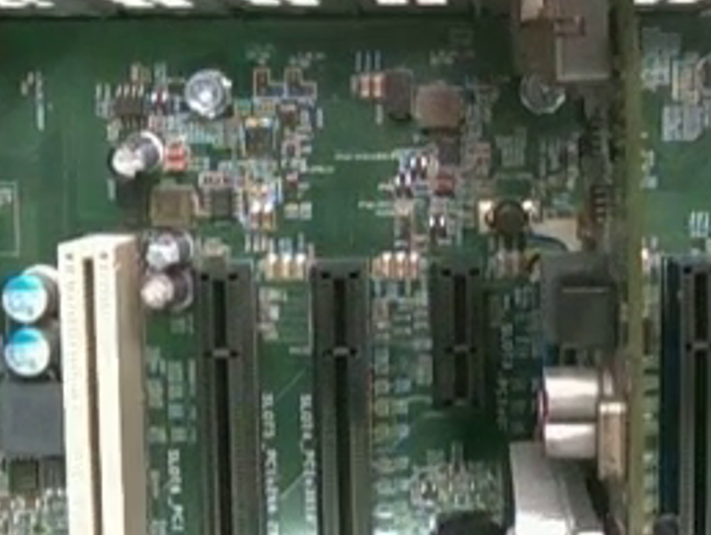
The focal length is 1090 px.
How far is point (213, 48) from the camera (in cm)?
18.9
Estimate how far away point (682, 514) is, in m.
0.191
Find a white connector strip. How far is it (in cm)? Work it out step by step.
Position in the image: (97, 266)
Edges: (68, 472), (147, 469)
Span in pixels = sqrt((147 - 68)**2 + (472 - 469)**2) = 79 px
Actual span ~ 1.4 cm
Depth = focal length * actual span / span in pixels = 1090 * 1.4 / 79 = 19.3 cm
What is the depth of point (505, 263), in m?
0.192
